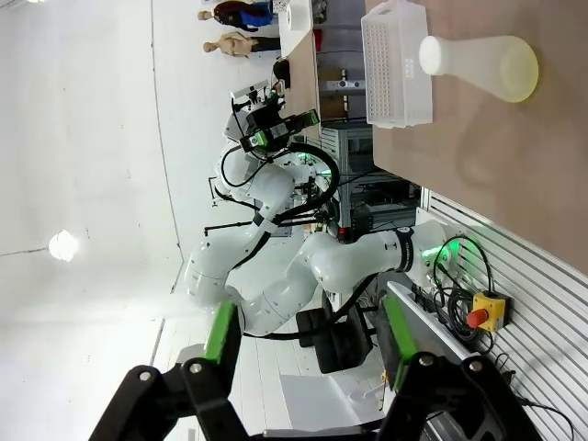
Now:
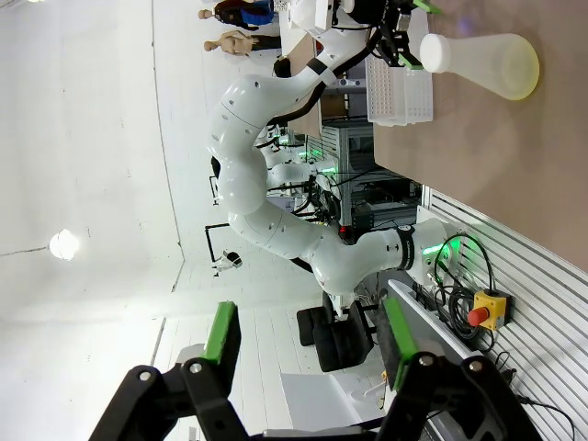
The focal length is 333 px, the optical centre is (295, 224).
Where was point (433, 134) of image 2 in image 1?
[432, 136]
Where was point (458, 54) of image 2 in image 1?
[457, 56]
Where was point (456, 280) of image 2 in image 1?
[455, 282]
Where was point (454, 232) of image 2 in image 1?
[453, 234]
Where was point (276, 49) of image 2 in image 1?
[275, 50]
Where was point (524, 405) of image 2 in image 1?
[523, 406]
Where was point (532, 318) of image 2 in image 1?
[531, 320]
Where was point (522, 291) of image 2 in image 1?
[521, 293]
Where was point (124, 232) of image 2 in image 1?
[123, 233]
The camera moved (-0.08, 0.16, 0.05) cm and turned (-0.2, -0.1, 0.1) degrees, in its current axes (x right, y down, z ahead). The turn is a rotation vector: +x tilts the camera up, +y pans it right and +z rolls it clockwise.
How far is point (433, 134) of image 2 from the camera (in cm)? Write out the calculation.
In image 1: (432, 136)
Lens distortion: too large to triangulate
Estimated depth ≈ 66.7 cm
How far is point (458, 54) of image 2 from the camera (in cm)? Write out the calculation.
In image 1: (457, 56)
Lens distortion: too large to triangulate
Estimated depth ≈ 33.3 cm
